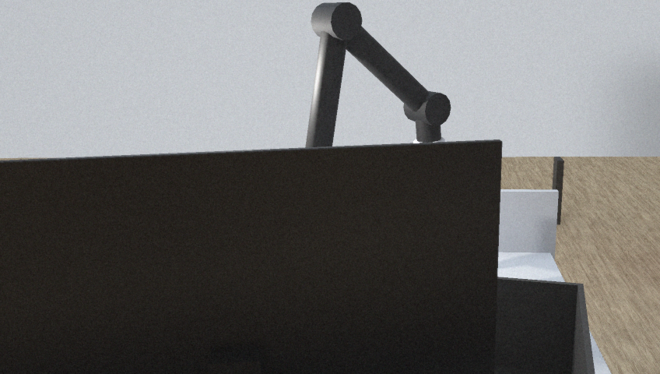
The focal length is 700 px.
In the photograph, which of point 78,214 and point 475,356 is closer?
point 78,214

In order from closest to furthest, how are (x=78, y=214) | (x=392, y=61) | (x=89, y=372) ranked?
(x=78, y=214), (x=89, y=372), (x=392, y=61)

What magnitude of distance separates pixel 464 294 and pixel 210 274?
0.273 metres

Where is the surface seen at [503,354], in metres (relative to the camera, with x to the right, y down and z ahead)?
(0.307, 0.296, 1.234)

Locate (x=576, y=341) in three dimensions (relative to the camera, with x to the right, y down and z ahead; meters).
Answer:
(0.399, 0.250, 1.133)

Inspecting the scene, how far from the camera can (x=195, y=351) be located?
75.6cm

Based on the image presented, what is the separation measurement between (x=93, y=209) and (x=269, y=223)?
0.585 feet

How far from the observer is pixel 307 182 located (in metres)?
0.713

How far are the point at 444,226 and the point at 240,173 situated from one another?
0.720 ft

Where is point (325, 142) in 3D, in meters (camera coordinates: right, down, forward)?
(-0.008, -0.086, 1.340)

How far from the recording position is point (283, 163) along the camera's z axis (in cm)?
70.7

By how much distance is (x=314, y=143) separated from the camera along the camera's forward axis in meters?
1.340

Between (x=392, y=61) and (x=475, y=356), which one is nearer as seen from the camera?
(x=475, y=356)

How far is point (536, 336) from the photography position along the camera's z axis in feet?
3.962

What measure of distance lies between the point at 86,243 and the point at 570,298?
0.807m

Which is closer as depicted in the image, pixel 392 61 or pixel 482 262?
pixel 482 262

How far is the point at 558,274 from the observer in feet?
5.378

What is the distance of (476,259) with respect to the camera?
2.449 feet

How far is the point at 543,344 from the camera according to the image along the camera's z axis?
1208 millimetres

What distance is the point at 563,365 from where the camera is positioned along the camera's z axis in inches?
47.55

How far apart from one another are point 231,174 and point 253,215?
0.160 ft

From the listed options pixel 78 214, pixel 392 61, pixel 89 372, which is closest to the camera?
pixel 78 214

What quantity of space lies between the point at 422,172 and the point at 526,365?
0.656 m
